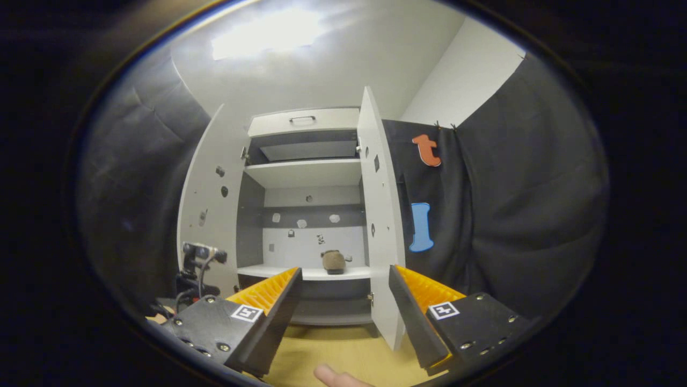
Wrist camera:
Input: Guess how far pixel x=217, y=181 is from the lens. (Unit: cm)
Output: The camera is 42.6 cm from pixel x=217, y=181.
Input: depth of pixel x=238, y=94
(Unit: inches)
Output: 55.5 in, roughly.
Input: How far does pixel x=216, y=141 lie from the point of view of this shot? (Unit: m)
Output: Around 0.393 m.
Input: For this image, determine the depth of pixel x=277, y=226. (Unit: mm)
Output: Roughly 814 mm.
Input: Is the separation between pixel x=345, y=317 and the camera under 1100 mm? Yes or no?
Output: yes
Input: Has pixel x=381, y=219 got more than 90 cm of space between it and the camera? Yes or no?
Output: no
